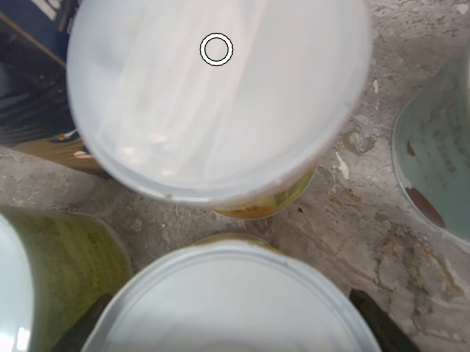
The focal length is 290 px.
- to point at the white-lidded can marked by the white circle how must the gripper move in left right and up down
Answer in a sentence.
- In its own frame, the gripper should go toward the white-lidded can marked by the white circle by 0.001 metres to the left and 0.076 metres up.
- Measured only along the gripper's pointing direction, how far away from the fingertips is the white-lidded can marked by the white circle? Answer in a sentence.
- The axial distance from the jaws to the white-lidded can marked by the white circle is 0.005 metres.
